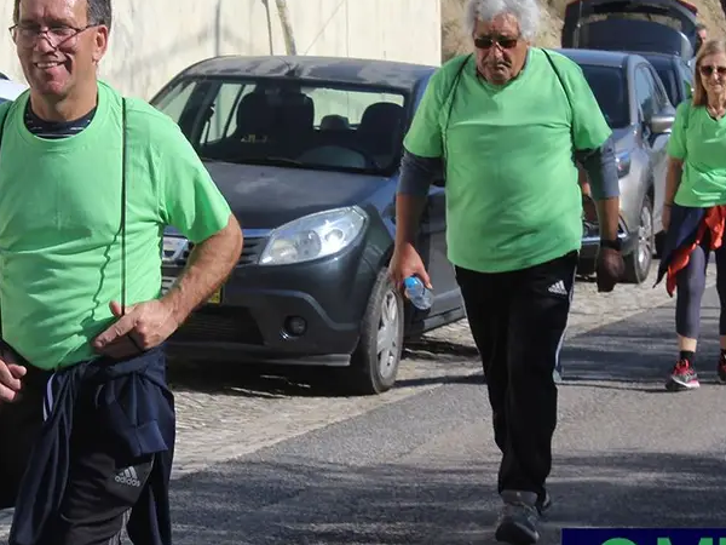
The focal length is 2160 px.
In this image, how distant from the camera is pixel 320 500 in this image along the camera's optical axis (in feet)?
27.4

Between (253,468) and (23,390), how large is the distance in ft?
14.2

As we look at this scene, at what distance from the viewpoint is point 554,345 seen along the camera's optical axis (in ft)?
24.7

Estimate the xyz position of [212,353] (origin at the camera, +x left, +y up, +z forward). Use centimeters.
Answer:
(77, -41, 1103)

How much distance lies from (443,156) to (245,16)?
13567 millimetres

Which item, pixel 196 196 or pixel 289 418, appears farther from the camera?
pixel 289 418

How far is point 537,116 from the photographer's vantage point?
7.55 metres

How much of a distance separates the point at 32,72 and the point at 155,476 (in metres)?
0.96

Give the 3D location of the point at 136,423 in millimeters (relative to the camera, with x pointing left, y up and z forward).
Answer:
(499, -331, 4719)

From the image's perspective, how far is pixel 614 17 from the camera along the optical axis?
110 ft

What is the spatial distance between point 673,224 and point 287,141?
2208 millimetres

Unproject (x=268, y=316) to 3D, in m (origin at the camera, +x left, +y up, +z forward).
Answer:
(0.48, -0.22, 10.79)

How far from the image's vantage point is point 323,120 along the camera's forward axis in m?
12.2

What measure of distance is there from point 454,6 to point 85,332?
3415 centimetres

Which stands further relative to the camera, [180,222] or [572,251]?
[572,251]

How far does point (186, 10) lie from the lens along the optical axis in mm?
19701

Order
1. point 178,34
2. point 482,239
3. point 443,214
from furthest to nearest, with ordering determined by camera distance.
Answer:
point 178,34 > point 443,214 > point 482,239

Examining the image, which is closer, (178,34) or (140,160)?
(140,160)

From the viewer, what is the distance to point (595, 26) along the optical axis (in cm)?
3300

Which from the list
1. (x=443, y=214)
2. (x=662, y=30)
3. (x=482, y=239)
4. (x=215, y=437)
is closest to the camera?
(x=482, y=239)

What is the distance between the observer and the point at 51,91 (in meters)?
4.64

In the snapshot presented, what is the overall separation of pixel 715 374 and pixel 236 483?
13.9ft

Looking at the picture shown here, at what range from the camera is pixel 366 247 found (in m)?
11.0
